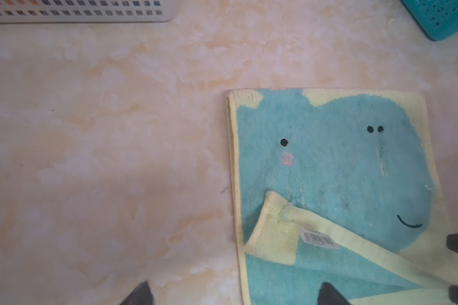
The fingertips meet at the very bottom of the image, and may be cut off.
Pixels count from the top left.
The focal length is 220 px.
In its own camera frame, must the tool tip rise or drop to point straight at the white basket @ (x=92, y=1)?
up
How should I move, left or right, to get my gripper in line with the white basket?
left
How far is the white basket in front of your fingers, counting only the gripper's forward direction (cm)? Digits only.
20.5
